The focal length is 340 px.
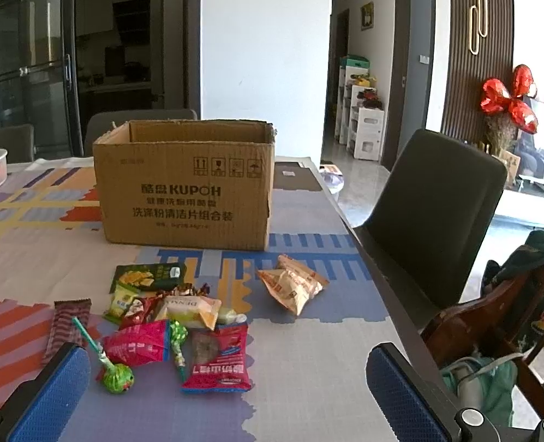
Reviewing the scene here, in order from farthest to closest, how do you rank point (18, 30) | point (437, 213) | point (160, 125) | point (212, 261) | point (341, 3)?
point (341, 3), point (18, 30), point (437, 213), point (160, 125), point (212, 261)

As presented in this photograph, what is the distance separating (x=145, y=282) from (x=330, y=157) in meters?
3.560

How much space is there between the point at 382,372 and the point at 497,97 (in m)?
2.774

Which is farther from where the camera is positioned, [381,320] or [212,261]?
[212,261]

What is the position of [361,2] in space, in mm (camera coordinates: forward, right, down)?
(3792, 1310, -2978)

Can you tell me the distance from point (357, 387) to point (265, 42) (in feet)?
4.956

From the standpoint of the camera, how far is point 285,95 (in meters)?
1.536

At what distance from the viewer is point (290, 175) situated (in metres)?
0.761

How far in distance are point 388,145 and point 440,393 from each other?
3851mm

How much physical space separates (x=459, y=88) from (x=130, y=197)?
103.40 inches

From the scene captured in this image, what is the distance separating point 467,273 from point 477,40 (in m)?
2.280

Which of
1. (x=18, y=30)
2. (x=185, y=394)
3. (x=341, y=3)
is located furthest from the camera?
(x=341, y=3)

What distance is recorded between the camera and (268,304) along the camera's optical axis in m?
0.361

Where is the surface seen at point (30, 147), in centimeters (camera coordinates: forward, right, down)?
(86.5, -76.7, -25.7)

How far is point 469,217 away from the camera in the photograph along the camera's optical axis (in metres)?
0.657

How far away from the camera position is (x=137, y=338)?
0.253 m

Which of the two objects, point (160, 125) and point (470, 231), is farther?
point (470, 231)

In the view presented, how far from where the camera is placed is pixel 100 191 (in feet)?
1.327

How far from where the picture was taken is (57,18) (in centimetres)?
133.5

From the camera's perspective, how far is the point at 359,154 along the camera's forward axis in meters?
3.725

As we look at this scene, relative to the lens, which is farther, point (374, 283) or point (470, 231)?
point (470, 231)

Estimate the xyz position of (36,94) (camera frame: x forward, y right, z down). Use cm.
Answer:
(152.8, -135.2, -78.9)

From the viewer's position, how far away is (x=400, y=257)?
2.817ft
